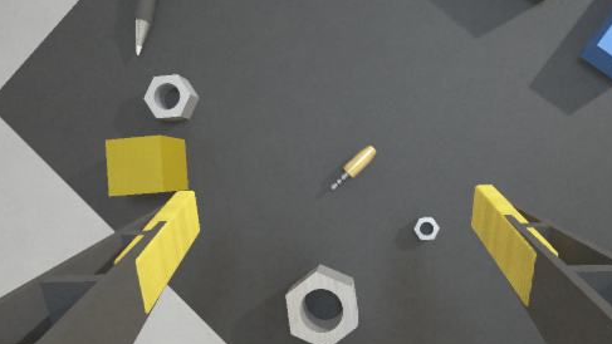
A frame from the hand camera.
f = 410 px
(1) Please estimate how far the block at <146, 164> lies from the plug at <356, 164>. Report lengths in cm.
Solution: About 12.0 cm.
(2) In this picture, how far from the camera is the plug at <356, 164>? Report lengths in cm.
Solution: Roughly 24.4 cm from the viewpoint.
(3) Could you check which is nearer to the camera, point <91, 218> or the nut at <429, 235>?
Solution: The nut at <429, 235> sits closer.
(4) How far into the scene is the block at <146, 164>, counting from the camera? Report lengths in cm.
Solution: 23.9 cm.
